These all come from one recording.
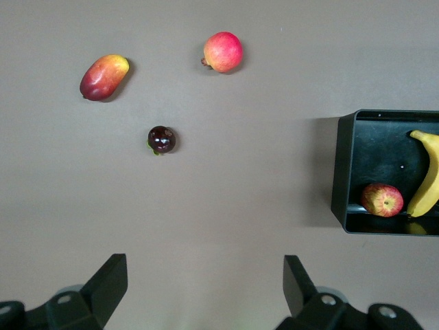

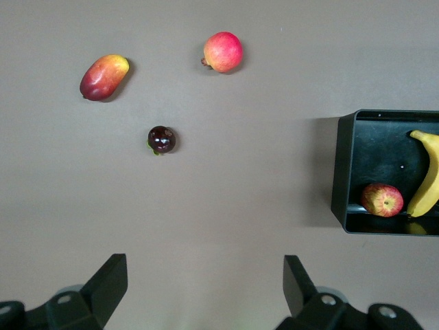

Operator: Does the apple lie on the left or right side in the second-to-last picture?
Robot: Right
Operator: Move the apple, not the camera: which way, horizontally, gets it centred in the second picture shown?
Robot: Left
